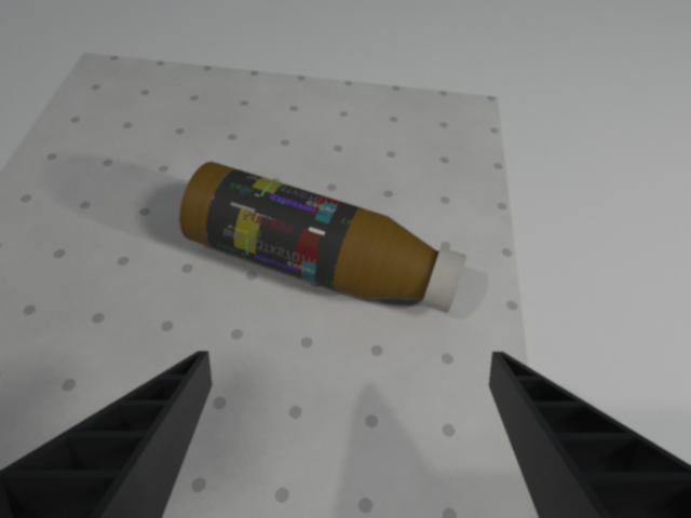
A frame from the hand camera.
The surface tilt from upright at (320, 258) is 32°.
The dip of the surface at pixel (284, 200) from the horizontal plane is 2°.
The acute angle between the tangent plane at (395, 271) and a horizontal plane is 48°.
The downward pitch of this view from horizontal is 55°.
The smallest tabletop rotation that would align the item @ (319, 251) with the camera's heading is 74°.
